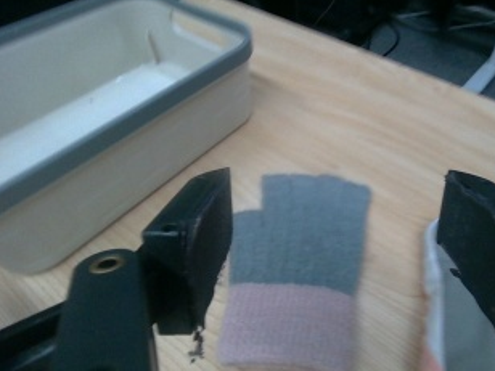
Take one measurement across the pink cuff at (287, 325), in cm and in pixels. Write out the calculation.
True size ≈ 8.2 cm
Endpoints: (224, 323), (352, 329)
Size in pixels = √((352 - 224)² + (329 - 323)²) = 128 px
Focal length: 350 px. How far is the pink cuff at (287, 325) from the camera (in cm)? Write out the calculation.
Distance = focal length · true size / size in pixels = 350 · 8.2 / 128 = 22.4 cm
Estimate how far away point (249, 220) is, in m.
0.27
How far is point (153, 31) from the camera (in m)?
0.40
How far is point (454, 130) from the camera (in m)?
0.35
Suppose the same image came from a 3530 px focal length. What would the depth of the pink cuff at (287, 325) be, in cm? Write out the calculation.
Distance = focal length · true size / size in pixels = 3530 · 8.2 / 128 = 226.1 cm
